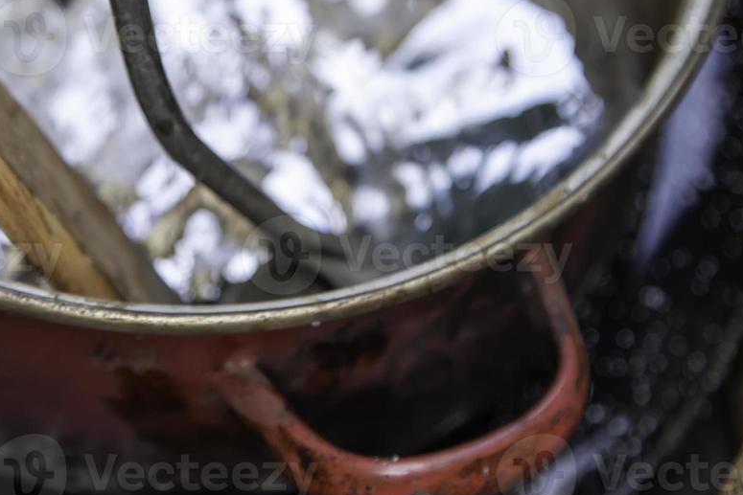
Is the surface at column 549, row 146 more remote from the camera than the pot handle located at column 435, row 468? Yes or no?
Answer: Yes
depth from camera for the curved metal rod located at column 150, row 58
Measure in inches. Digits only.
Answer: 16.4
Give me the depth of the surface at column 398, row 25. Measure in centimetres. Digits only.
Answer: 54.5
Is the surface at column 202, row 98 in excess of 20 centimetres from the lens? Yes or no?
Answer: Yes
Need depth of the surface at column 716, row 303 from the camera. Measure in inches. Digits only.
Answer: 20.4
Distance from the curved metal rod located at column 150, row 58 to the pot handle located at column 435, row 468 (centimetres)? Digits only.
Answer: 9.9
